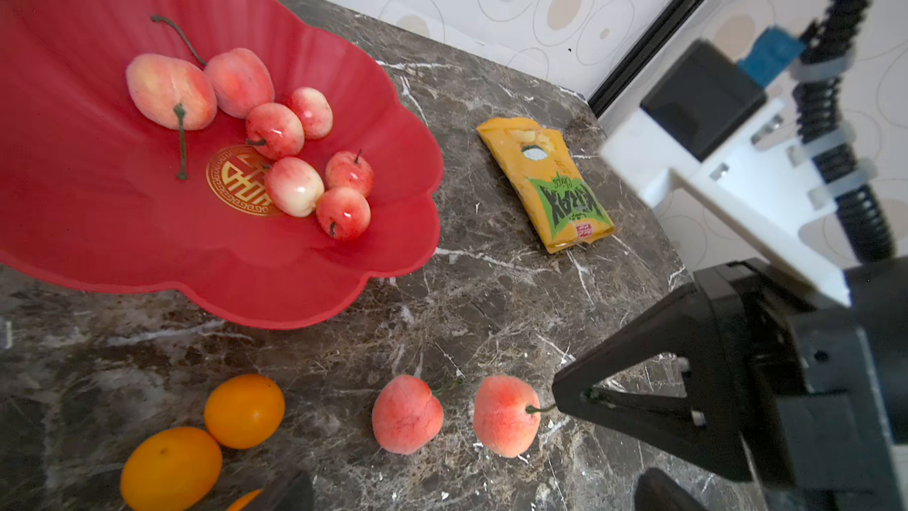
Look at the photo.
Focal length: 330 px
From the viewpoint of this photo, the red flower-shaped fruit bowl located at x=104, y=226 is 6.6in away.
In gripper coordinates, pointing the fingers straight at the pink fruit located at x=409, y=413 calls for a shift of 1.4in left and 2.1in down.
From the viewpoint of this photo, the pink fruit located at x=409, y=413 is 7.5in away.
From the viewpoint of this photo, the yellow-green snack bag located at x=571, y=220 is 16.2in away.
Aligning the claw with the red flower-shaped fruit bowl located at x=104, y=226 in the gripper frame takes 7.3in left and 1.7in up.
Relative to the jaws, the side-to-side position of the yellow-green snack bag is 4.8in right.
